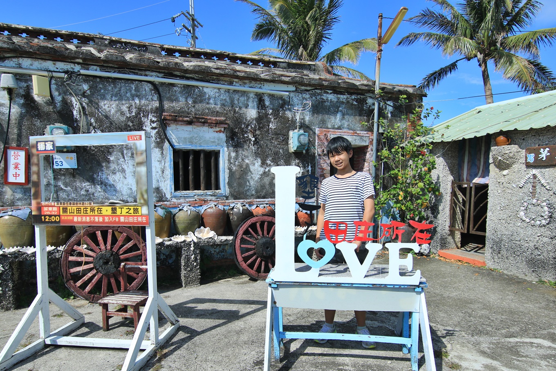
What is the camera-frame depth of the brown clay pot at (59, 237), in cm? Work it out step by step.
Opposite edges: (45, 233), (72, 233)
Actual span across the view ≈ 36.0 cm
Apparent span = 72 − 45 = 27 px
Focal length ≈ 340 px
Depth = focal length × actual span ÷ apparent span = 340 × 36.0 ÷ 27 = 453.3 cm
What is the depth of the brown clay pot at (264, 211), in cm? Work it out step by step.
Opposite edges: (251, 210), (274, 211)
Actual span across the view ≈ 38.9 cm
Apparent span = √((274 − 251)² + (211 − 210)²) = 23 px
Depth = focal length × actual span ÷ apparent span = 340 × 38.9 ÷ 23 = 575.0 cm
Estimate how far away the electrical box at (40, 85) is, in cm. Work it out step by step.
Opposite edges: (41, 76), (41, 96)
Actual span across the view ≈ 27.3 cm
Apparent span = 96 − 76 = 20 px
Depth = focal length × actual span ÷ apparent span = 340 × 27.3 ÷ 20 = 464.1 cm
